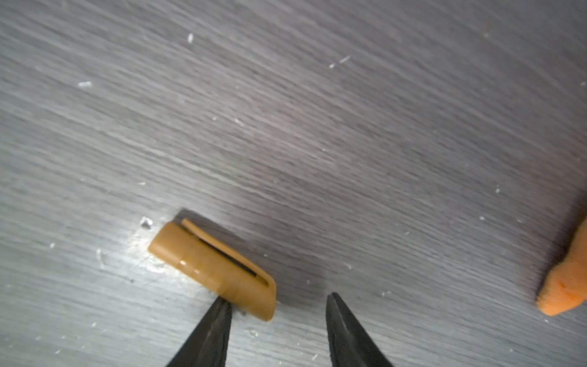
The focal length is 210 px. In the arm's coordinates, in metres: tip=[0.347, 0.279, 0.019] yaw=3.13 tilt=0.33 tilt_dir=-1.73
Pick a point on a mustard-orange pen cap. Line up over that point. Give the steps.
Mustard-orange pen cap: at (212, 267)
Where the gripper would land: (277, 303)
Gap right in the picture ≈ -0.027 m
Gap up in the picture ≈ 0.020 m
Picture right, in the arm's axes = (cos(yaw), sin(yaw)) = (cos(3.13), sin(3.13)) = (-1.000, 0.012)
Picture up, in the arm's axes = (-sin(yaw), cos(yaw)) = (-0.012, -1.000)
Move = gap right * picture right + gap up * picture up = -0.027 * (-1.000, 0.012) + 0.020 * (-0.012, -1.000) = (0.027, -0.020) m
Goal = tip + move = (0.347, 0.279) + (0.027, -0.020) = (0.374, 0.259) m
Length of the move = sqrt(0.027^2 + (-0.020)^2) = 0.034 m
Lined up already (within 0.02 m)? 0.034 >= 0.02, so no
